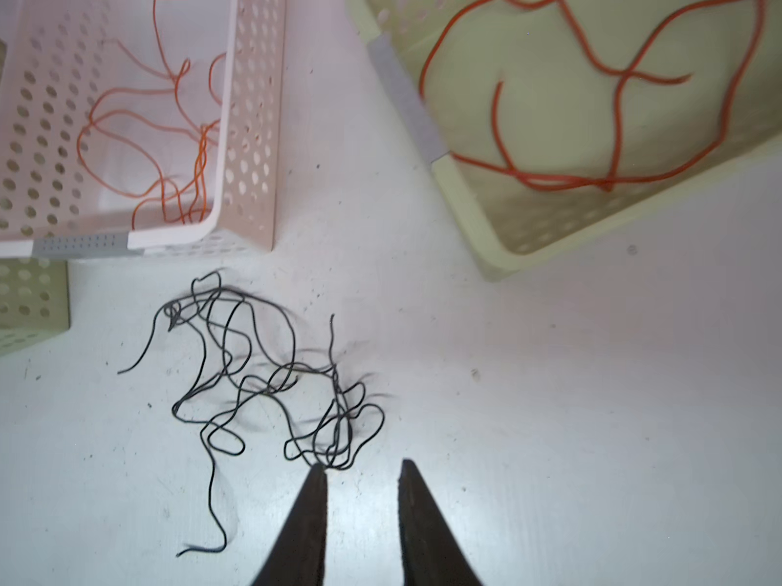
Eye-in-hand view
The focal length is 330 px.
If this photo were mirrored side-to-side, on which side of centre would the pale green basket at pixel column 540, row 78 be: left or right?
left
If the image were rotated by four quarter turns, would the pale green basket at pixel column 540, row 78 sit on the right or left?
right
